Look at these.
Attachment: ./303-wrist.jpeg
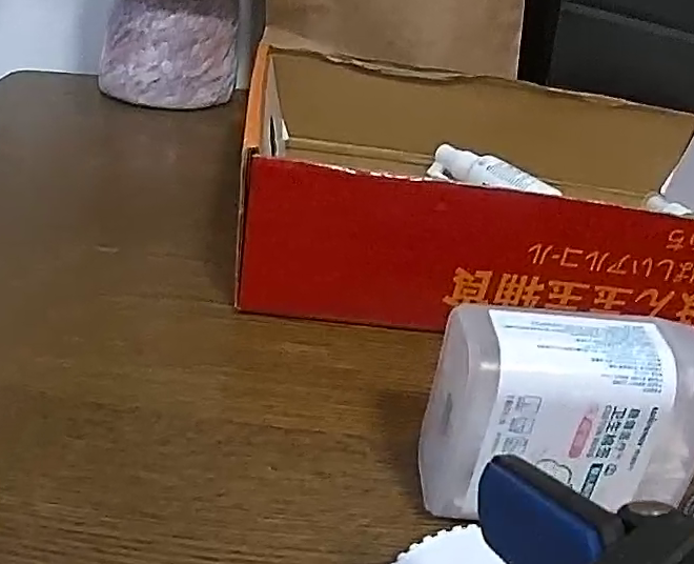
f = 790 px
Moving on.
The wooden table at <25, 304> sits 31.0 centimeters from the camera.
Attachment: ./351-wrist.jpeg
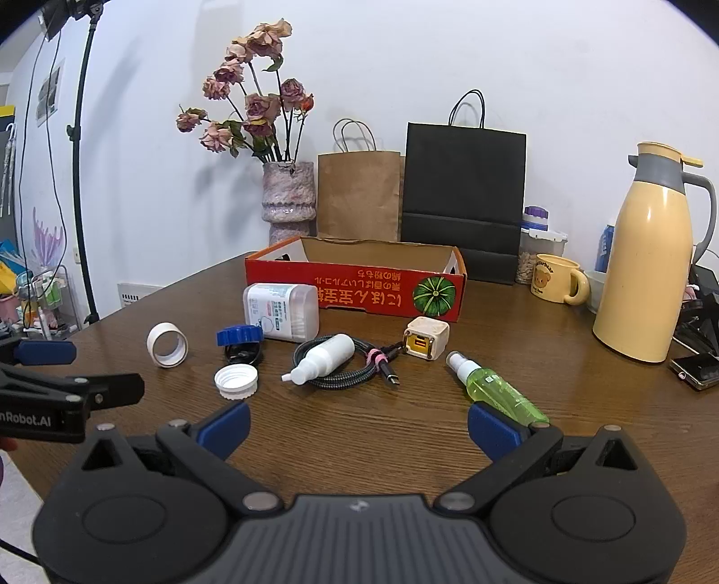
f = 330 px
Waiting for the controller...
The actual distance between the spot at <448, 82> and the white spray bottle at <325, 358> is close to 73.9 centimeters.
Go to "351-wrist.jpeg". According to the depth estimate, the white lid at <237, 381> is 29.1 centimeters from the camera.
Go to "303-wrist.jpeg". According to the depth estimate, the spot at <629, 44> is 56.0 centimeters from the camera.
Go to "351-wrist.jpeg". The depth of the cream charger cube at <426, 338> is 36.1 centimeters.
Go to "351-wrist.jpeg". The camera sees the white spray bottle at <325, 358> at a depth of 30.1 centimeters.
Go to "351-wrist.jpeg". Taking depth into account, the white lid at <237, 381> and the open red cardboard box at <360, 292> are 23.9 centimeters apart.
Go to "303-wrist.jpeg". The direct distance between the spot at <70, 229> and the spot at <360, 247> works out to 15.6 centimeters.
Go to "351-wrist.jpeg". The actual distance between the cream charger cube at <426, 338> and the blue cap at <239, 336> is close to 20.2 centimeters.
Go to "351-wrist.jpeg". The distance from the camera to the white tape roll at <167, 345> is 37.5 centimeters.
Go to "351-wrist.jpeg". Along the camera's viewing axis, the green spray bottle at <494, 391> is 26.4 centimeters out.
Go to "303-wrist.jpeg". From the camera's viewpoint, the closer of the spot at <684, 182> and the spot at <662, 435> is the spot at <662, 435>.
